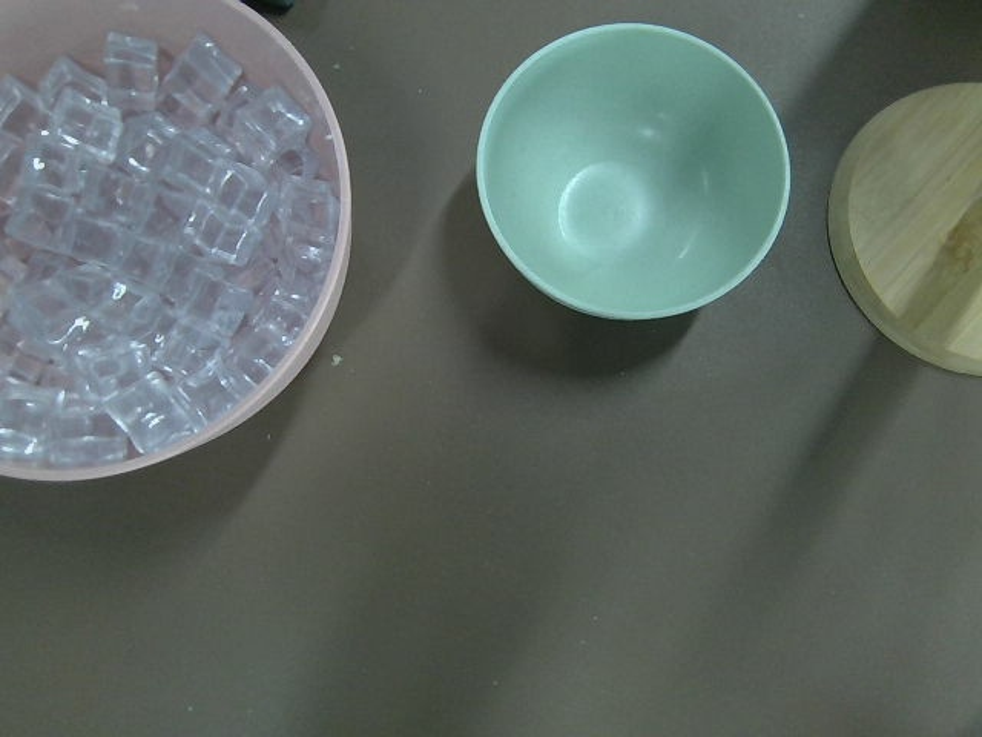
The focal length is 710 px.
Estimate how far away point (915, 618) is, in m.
0.328
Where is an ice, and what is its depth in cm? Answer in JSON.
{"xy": [128, 57], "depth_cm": 30.7}
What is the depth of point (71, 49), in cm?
30.5
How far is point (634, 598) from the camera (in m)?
0.330
